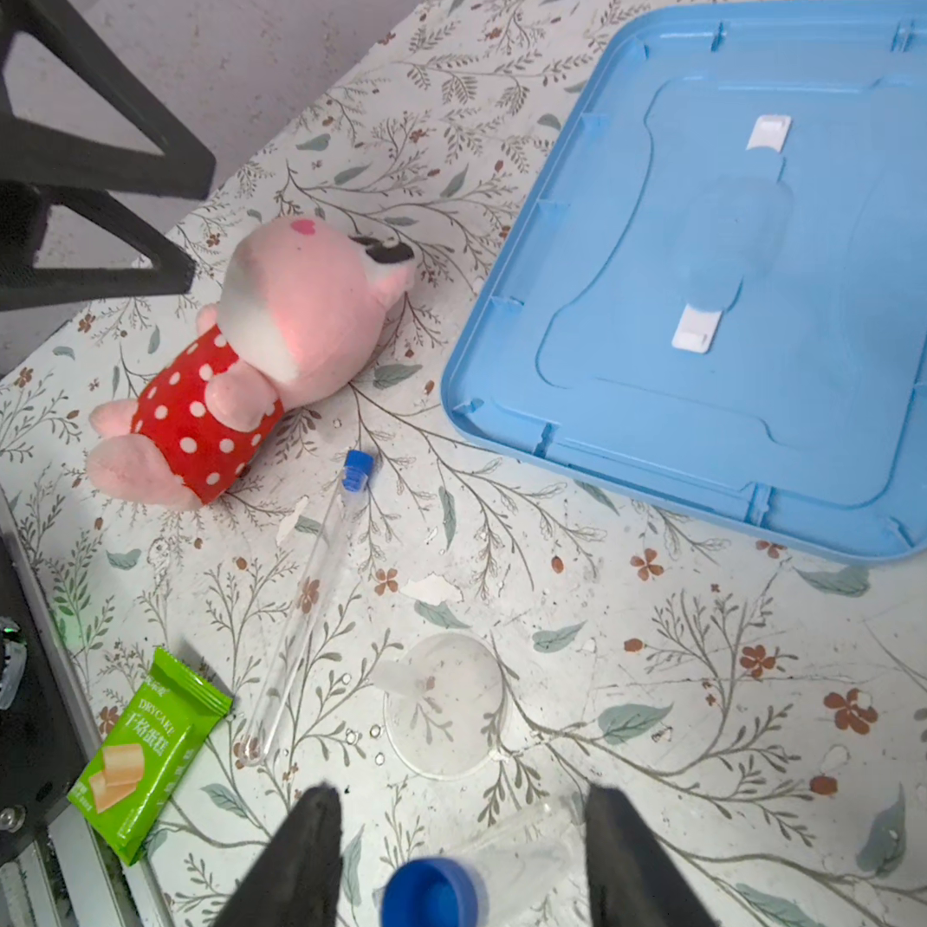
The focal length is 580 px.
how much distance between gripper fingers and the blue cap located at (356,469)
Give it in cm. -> Roughly 24.7 centimetres
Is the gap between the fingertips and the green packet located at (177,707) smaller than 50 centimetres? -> Yep
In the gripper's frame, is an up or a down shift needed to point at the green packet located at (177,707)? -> Down
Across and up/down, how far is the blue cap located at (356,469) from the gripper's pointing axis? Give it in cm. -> 5.7 centimetres left / 5.0 centimetres down
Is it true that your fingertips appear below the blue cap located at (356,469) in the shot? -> Yep
